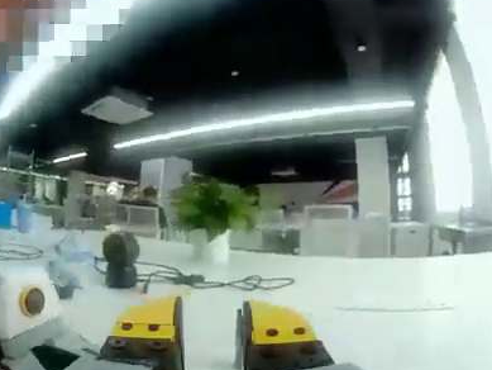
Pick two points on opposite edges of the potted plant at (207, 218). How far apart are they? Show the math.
Actual size ≈ 26.5 cm
Endpoints: (193, 246), (227, 183)
Size in the image = √((227 - 193)² + (246 - 183)²) = 72 px
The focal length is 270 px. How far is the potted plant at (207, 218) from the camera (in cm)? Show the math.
Depth = focal length × actual size / size in the image = 270 × 26.5 / 72 = 99.4 cm
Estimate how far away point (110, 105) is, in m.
3.690
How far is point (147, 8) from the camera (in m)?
2.104
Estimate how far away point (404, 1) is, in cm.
167.9
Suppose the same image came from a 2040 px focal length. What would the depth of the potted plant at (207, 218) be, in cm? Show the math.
Depth = focal length × actual size / size in the image = 2040 × 26.5 / 72 = 750.8 cm
